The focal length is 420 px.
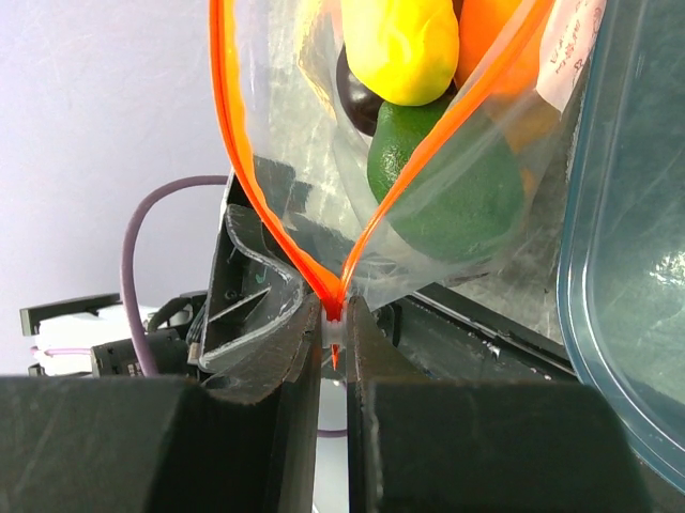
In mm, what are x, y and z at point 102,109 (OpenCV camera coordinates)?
(-337, -197, 565)

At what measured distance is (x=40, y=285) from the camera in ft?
1.97

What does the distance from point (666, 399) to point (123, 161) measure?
65.6 centimetres

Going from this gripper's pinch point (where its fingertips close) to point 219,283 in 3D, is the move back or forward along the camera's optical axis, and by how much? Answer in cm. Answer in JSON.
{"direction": "forward", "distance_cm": 7.7}

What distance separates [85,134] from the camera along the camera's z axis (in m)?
0.56

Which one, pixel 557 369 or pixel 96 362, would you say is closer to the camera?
pixel 96 362

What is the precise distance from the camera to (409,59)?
0.15 m

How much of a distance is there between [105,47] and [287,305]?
554 mm

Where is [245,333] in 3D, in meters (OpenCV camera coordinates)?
(-0.053, 0.040, 0.210)

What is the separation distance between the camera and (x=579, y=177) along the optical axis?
0.18 metres

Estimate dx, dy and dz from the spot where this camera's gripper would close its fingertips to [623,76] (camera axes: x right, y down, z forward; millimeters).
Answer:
(115, -90, 17)

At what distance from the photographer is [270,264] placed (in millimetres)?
203

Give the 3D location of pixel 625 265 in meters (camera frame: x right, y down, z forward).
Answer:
(0.159, 0.007, 0.241)

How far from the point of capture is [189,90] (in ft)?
2.01

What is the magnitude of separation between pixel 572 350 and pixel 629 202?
0.10m

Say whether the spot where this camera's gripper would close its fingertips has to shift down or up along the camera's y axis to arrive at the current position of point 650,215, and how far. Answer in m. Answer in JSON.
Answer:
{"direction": "up", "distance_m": 0.040}

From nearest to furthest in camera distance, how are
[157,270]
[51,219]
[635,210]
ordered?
[635,210] → [51,219] → [157,270]

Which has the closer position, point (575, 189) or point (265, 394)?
point (265, 394)

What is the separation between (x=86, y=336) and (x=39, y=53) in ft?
1.21

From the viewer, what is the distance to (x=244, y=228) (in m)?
0.23

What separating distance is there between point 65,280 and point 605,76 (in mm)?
693

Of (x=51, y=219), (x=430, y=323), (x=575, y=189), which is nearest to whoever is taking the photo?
(x=575, y=189)

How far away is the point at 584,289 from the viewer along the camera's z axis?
0.615ft

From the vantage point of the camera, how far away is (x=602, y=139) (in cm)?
17.4

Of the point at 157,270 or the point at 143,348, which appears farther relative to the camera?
the point at 157,270

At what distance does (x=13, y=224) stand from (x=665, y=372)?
28.22 inches

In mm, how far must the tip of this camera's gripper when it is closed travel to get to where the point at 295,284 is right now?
35
